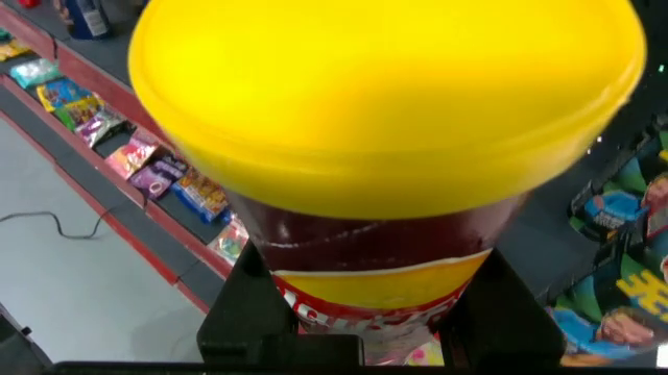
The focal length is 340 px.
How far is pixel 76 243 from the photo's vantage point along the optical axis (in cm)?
142.7

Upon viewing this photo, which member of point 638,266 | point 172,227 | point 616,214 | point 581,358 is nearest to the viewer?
point 638,266

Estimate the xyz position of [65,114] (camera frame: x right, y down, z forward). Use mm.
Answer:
(-818, -225, 1047)

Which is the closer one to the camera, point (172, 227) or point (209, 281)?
point (172, 227)

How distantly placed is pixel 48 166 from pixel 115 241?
24.20 inches

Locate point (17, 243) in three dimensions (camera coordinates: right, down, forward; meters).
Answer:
(-1.310, 0.234, 1.423)

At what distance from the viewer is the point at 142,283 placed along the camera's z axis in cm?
132.4

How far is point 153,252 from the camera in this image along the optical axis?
129.3 centimetres

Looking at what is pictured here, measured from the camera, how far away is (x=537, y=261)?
1.136 ft

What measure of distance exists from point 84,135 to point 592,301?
1204mm

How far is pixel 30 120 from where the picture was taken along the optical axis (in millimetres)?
1675

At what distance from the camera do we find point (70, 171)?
151.8 cm

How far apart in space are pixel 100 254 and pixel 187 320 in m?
0.489

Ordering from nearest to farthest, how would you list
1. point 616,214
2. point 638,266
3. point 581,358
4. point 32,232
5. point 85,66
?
point 638,266, point 581,358, point 616,214, point 85,66, point 32,232

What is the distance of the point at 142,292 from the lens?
51.40 inches

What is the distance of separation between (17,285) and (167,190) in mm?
951

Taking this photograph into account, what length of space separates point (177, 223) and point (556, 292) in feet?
2.692

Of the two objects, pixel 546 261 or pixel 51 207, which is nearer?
pixel 546 261

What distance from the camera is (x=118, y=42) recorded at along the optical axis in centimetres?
59.3

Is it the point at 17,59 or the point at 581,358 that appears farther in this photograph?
the point at 17,59

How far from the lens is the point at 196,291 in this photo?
1.207 m

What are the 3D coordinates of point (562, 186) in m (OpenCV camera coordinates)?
(0.285, 0.000, 0.423)

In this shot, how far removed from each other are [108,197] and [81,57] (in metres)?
1.060
